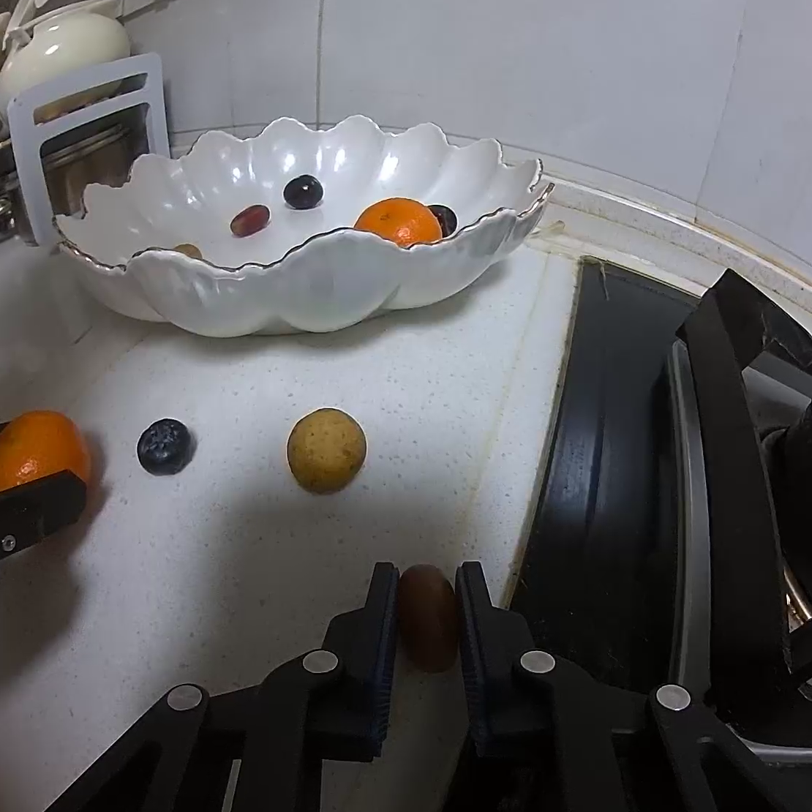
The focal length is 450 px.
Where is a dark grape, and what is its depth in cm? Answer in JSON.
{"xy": [301, 191], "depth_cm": 28.4}
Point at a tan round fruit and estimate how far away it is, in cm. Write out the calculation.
Position in the image: (327, 450)
Opposite edges: (295, 480), (355, 420)
Apparent span = sqrt((355 - 295)^2 + (480 - 420)^2) = 85 px
Physical span: about 2.8 cm
Depth = focal length * physical span / apparent span = 450 * 2.8 / 85 = 14.8 cm
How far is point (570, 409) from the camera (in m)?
0.18
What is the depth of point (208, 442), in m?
0.16
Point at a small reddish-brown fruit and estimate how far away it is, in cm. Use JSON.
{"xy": [429, 617], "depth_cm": 10.7}
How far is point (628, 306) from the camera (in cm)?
25.0
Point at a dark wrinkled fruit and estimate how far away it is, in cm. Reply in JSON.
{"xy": [166, 447], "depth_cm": 14.3}
